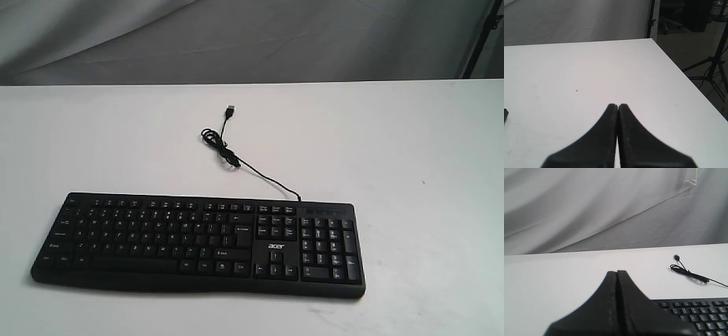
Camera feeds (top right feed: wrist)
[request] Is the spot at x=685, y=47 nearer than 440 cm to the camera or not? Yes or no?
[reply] Yes.
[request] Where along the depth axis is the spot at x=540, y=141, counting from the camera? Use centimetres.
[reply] 30.5 cm.
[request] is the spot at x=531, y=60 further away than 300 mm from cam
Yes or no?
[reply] Yes.
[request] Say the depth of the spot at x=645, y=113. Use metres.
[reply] 0.362 m.
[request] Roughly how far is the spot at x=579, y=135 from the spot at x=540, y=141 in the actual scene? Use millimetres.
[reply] 67 mm.
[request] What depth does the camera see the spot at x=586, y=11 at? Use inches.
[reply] 39.9 in.
